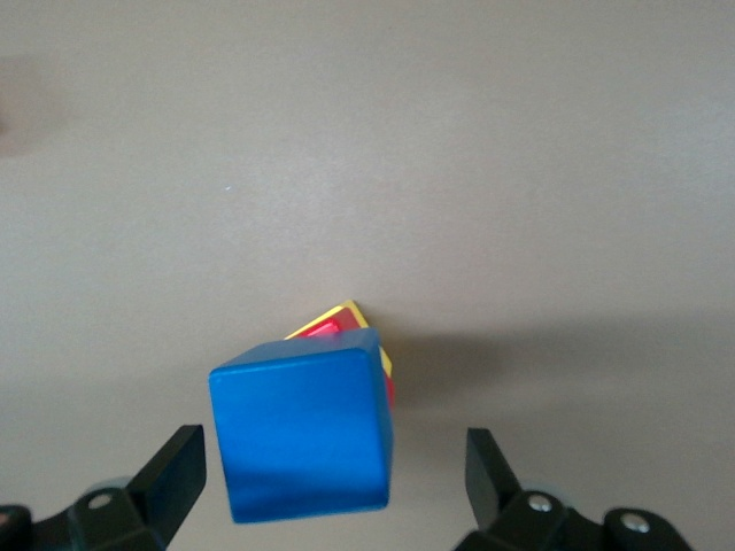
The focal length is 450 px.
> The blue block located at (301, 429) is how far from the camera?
~0.138 m
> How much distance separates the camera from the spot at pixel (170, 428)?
~0.289 m
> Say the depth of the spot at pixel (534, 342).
~0.270 m
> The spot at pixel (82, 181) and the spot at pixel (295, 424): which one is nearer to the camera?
the spot at pixel (295, 424)
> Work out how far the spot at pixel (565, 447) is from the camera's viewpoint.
~0.270 m
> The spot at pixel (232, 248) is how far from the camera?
~0.283 m
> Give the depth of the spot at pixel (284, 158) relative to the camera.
~0.279 m
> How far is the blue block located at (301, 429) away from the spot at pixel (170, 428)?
~0.194 m
